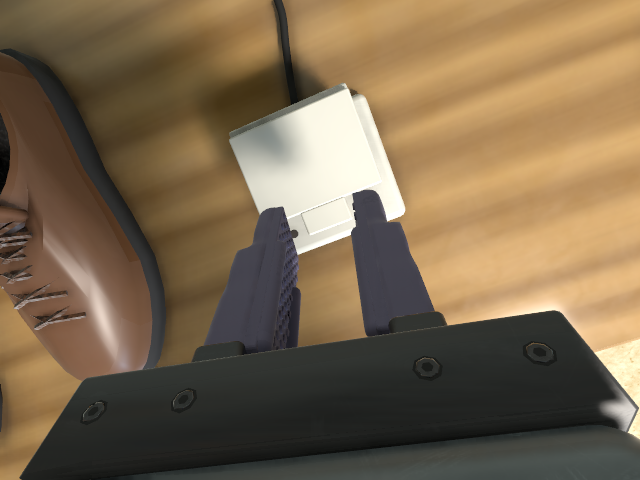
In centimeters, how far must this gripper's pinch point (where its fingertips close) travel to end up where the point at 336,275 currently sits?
15.6

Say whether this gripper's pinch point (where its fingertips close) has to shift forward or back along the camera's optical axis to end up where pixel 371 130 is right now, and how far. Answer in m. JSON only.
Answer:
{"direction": "forward", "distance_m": 0.114}

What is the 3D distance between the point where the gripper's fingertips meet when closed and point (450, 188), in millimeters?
171

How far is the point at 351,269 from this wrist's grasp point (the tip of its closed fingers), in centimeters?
15.4

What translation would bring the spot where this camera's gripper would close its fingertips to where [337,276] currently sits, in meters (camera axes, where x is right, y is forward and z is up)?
(0.013, 0.151, -0.037)

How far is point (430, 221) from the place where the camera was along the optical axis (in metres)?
0.290

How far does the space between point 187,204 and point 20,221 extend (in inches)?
4.39

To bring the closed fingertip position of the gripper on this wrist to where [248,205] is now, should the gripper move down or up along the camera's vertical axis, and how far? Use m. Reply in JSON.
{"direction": "up", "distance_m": 0.024}

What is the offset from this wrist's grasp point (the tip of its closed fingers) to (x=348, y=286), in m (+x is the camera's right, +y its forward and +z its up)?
(0.023, 0.152, -0.046)

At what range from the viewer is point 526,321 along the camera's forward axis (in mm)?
62

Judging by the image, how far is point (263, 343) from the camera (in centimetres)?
8.6

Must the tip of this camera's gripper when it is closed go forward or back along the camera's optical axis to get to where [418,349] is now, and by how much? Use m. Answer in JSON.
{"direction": "back", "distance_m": 0.091}

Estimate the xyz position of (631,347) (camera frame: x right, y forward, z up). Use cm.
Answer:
(103.3, 116.9, -35.7)

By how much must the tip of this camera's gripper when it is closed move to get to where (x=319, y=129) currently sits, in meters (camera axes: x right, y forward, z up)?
(-0.002, 0.060, 0.061)

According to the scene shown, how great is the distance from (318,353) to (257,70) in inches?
10.68

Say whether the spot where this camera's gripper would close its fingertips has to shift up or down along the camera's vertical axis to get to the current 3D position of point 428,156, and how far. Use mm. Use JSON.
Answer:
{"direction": "up", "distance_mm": 61}

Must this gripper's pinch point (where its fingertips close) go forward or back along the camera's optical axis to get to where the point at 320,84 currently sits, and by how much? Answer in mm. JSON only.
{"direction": "forward", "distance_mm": 126}

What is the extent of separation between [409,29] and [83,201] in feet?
0.907

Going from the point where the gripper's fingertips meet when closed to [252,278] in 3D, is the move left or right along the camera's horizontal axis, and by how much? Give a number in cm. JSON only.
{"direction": "left", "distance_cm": 2.2}

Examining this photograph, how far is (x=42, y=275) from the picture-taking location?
9.49 inches
